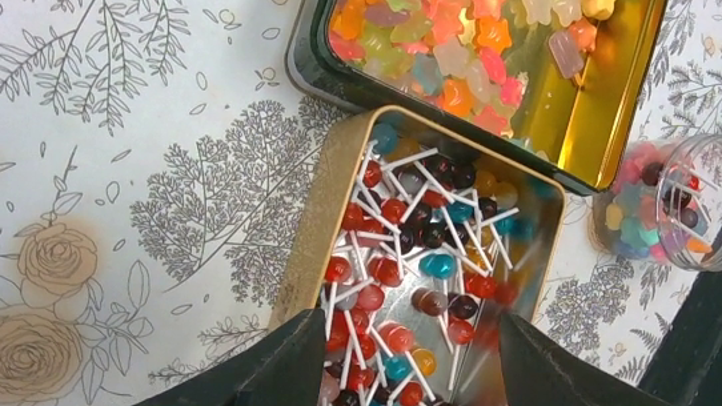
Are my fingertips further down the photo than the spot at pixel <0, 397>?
No

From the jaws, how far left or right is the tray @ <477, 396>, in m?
Right by 0.034 m

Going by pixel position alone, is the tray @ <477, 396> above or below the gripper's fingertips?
Below

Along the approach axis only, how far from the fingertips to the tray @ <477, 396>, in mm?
42 mm

